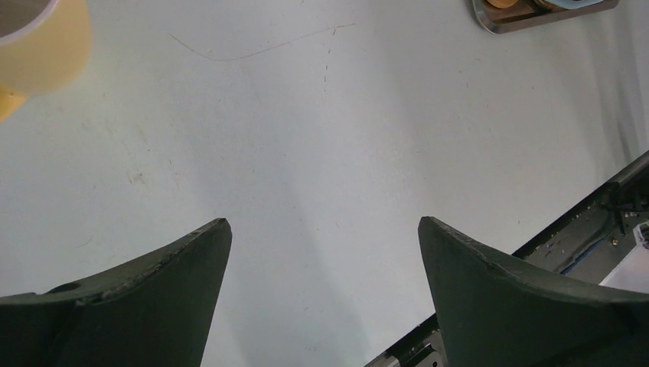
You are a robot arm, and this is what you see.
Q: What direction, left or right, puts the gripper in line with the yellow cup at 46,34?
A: left
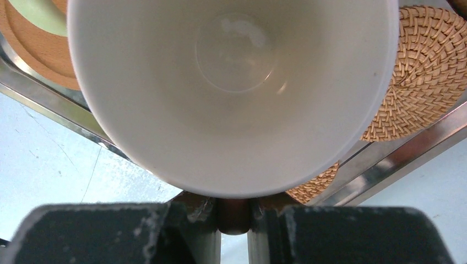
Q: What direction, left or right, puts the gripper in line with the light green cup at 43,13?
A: left
